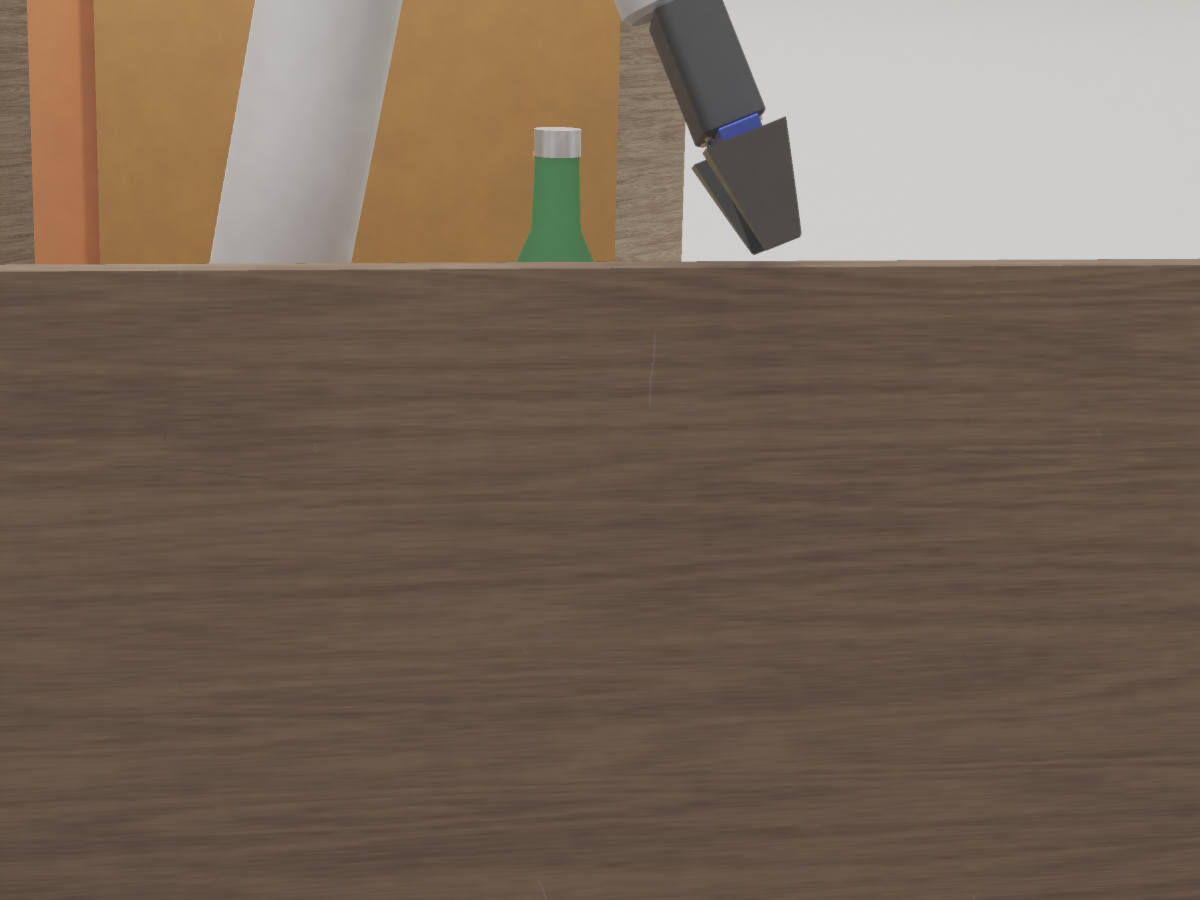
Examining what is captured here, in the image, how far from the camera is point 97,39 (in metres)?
2.833

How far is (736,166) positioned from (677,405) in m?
0.124

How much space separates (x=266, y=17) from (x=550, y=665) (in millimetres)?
339

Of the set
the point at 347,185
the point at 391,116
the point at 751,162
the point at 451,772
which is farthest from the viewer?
the point at 391,116

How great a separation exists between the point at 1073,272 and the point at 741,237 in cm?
14.9

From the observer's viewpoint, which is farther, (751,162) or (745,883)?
(745,883)

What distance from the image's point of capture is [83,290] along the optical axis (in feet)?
3.139

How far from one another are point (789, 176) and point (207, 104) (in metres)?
2.034

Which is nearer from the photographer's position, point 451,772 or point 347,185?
point 451,772

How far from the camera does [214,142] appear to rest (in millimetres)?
2886

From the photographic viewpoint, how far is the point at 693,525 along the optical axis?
1029mm

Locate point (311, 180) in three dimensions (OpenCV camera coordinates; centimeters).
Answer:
(-13.9, -13.0, 112.5)

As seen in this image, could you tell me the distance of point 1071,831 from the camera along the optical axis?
1.097m

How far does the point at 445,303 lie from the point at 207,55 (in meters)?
1.967

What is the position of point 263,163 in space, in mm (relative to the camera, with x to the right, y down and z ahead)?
(-162, -138, 1123)

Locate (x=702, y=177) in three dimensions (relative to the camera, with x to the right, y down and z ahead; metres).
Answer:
(0.045, -0.120, 1.030)

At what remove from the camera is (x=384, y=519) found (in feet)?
3.287

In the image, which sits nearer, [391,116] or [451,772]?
[451,772]

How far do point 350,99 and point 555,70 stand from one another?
1.859 metres

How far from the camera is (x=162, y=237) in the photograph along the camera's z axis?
9.512 ft

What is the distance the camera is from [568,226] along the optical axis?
148.0 centimetres

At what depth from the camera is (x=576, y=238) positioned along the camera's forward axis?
4.869 feet

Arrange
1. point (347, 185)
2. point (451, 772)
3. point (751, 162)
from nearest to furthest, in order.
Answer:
point (751, 162) → point (451, 772) → point (347, 185)
